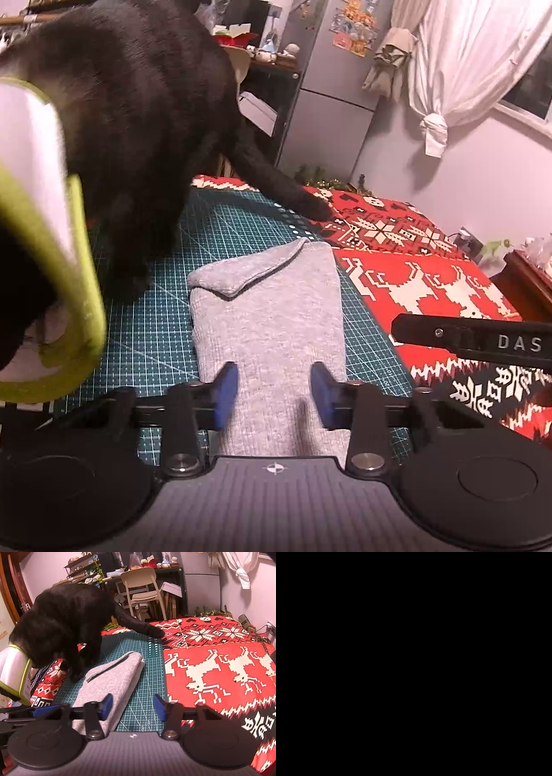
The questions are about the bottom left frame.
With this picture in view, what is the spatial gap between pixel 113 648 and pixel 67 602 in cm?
21.9

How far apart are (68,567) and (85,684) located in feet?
7.558

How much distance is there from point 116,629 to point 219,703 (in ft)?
1.621

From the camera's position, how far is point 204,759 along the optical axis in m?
0.033

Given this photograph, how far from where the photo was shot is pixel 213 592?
1.201 metres

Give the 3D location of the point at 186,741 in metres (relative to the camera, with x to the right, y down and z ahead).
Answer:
(0.024, 0.034, 0.046)

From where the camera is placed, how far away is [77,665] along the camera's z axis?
13.23 inches

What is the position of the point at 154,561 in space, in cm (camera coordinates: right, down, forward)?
(26.1, -126.7, 114.5)

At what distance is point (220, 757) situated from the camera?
0.102ft

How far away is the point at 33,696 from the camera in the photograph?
342mm

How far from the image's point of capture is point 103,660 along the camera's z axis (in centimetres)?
38.8

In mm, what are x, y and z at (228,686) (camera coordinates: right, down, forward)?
(197, 43, 208)

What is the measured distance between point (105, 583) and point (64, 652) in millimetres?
1431

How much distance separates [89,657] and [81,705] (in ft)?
0.670

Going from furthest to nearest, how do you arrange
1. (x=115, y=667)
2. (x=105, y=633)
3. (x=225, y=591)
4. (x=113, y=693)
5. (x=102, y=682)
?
(x=225, y=591) → (x=105, y=633) → (x=115, y=667) → (x=102, y=682) → (x=113, y=693)

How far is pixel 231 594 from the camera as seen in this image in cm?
103.5

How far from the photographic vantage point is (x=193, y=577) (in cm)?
113.8

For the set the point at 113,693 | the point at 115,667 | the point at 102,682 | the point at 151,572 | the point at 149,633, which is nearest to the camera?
the point at 113,693

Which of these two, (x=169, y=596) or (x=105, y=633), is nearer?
(x=105, y=633)

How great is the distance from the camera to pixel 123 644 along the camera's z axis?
1.410 feet

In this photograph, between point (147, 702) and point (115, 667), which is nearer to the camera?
point (147, 702)

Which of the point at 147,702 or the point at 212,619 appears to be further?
the point at 212,619

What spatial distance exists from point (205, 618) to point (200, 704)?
0.398 m
